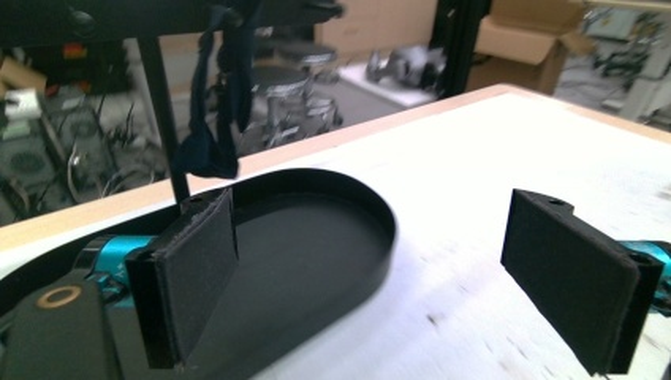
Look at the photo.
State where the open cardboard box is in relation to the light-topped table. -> The cardboard box is behind the table, in the background.
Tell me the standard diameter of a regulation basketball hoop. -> 18 inches (about 46 cm)
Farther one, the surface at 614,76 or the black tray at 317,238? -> surface at 614,76
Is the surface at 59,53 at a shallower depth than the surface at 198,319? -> no
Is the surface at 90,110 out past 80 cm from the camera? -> yes
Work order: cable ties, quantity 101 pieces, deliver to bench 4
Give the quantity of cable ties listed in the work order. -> 101 pieces
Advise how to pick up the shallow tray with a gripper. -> Pinch its raised rim and lift slowly.
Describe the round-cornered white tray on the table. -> The tray is black, not white.
